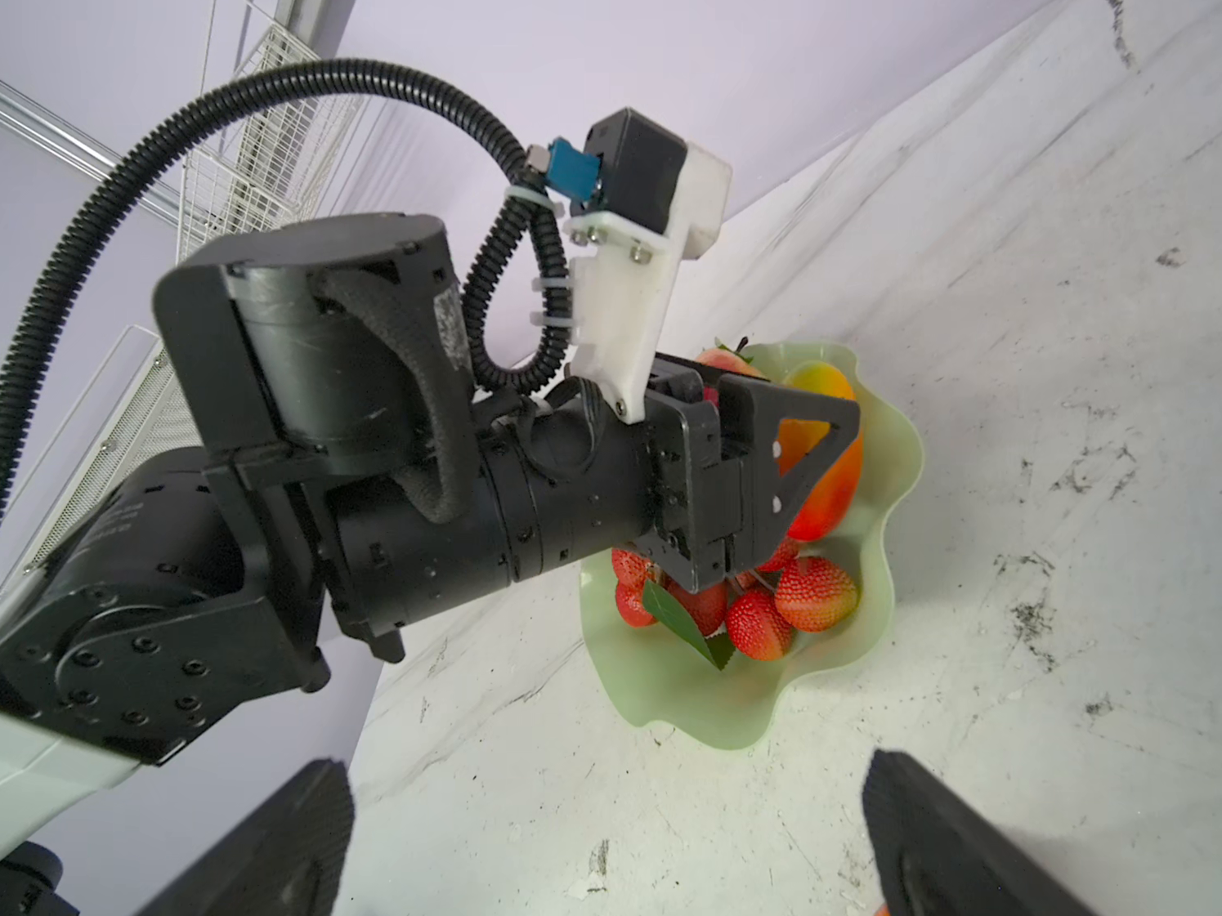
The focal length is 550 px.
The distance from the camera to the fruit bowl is 32.2 centimeters.
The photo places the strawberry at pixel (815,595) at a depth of 27.4 centimeters.
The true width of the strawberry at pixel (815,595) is 3.7 centimeters.
